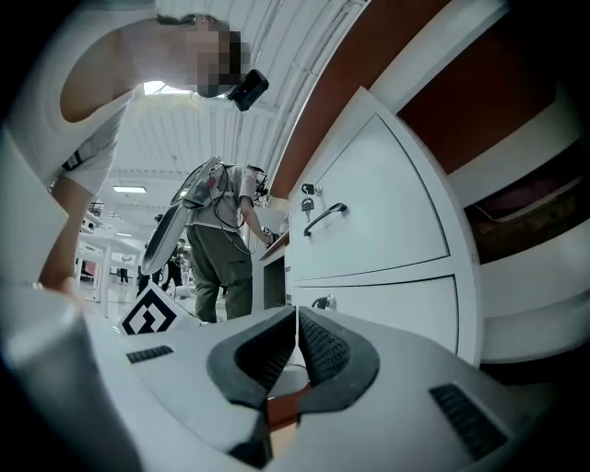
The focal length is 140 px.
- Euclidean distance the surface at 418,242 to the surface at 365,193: 8.1 cm.
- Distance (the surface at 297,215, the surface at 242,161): 306.5 cm.
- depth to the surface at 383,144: 11.8 cm.
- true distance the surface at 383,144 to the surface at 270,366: 21.7 cm.
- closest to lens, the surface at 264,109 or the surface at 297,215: The surface at 297,215.
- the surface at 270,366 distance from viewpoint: 6.8 cm.
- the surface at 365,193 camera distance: 14.6 cm.
